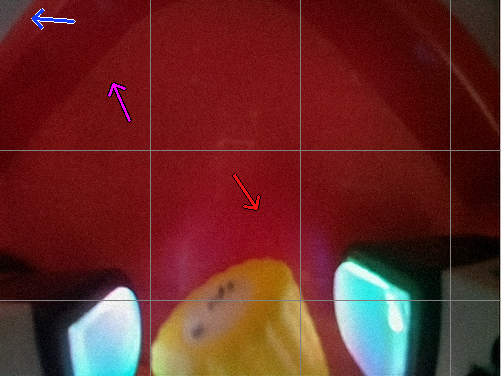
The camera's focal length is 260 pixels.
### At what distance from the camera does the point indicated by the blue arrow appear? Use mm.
approximately 66 mm

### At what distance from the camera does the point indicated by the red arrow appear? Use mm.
approximately 82 mm

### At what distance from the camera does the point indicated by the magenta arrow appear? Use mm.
approximately 80 mm

